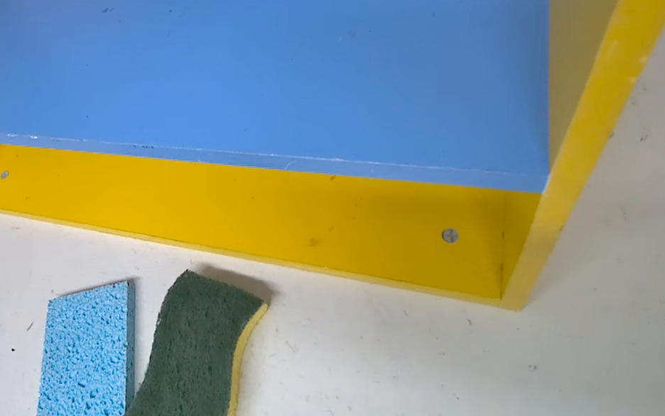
Which sits further from the lens, the spot at x=184, y=352 or the spot at x=241, y=86? Reply in plain English. Of the spot at x=241, y=86 and the spot at x=184, y=352, the one farther from the camera is the spot at x=184, y=352.
Give the depth of the spot at x=59, y=39 relative to the camera. [m] A rough figure will do. Reply in plain English. Relative to the camera, the spot at x=59, y=39 sits at a depth of 0.31 m.
How much larger is the depth of the spot at x=257, y=194 than that of the spot at x=326, y=155? [m] A rough figure will do. Reply in plain English. Relative to the camera, the spot at x=257, y=194 is deeper than the spot at x=326, y=155 by 0.15 m.
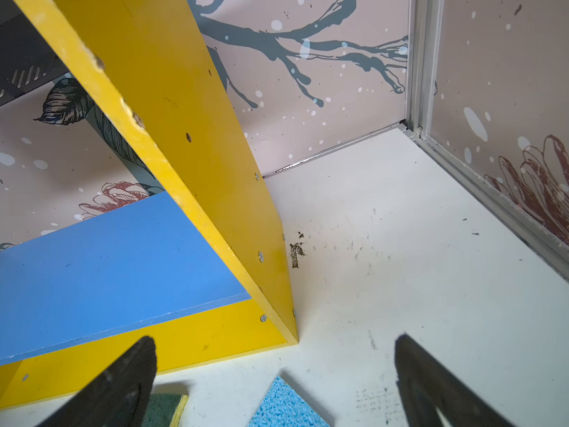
Which sits further from the lens, the spot at x=321, y=310 or the spot at x=215, y=15? Reply in plain English. Of the spot at x=215, y=15 and the spot at x=321, y=310, the one farther from the camera is the spot at x=215, y=15.
Give the depth of the spot at x=326, y=111 relative to the camera. [m] A rough figure will do. Reply in plain English. Relative to the camera, the spot at x=326, y=111 sits at a depth of 0.54 m.
